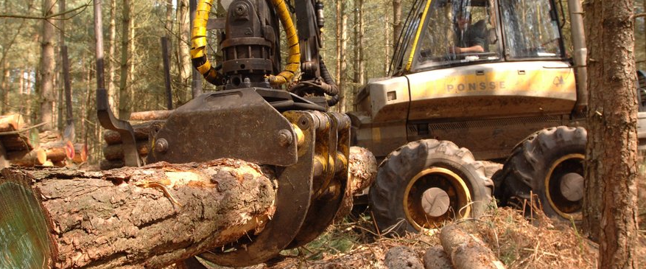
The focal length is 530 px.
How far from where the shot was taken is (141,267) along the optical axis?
2.00 metres

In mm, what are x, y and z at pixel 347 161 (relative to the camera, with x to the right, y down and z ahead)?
(184, 201, 4051)

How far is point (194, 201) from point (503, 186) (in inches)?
187

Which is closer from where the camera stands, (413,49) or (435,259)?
(435,259)

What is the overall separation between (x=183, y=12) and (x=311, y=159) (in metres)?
9.62

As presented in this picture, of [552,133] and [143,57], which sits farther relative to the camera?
[143,57]

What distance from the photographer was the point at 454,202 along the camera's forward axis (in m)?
5.92

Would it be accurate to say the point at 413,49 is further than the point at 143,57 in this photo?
No

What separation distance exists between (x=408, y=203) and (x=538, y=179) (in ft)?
4.70

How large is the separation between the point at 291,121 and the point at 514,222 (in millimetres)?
3129

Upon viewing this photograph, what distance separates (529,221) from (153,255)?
187 inches

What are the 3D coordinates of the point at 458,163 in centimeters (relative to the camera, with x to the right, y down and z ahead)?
(146, 31, 577)

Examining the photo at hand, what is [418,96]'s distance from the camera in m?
6.03

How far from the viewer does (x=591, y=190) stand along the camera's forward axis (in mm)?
4892

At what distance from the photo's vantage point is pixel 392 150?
6648mm

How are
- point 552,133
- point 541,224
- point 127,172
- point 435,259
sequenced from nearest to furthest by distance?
point 127,172, point 435,259, point 541,224, point 552,133

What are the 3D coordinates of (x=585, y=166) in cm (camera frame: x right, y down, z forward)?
(242, 29, 496)

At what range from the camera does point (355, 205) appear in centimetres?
663

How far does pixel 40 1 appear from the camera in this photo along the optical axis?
20.8 m

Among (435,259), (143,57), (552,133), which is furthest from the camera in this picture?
(143,57)

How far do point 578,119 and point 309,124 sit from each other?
4.83 meters

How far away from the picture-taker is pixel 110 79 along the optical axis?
19.9 meters

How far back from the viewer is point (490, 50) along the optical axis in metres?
6.25
